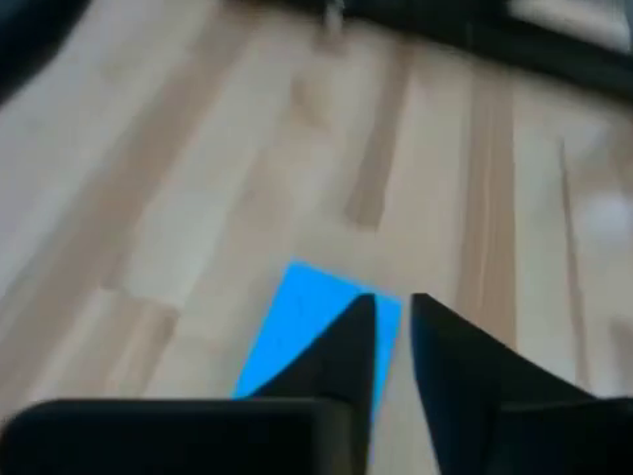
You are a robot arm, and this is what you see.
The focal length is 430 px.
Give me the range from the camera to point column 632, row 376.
about 8.8 inches
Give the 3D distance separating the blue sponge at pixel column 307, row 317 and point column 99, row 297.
about 4.1 inches
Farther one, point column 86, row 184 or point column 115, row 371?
point column 86, row 184
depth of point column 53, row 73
about 11.9 inches
